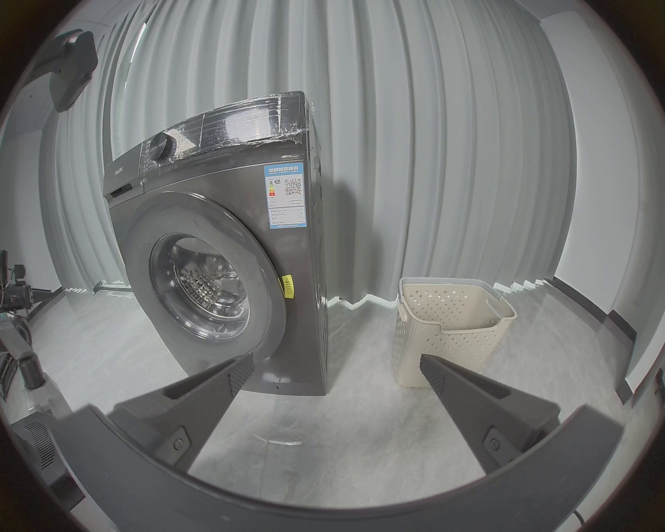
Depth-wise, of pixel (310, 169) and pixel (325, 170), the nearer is pixel (310, 169).
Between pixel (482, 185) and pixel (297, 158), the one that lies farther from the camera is pixel (482, 185).
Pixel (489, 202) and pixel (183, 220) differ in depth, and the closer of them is pixel (183, 220).
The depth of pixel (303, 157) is 26 cm.
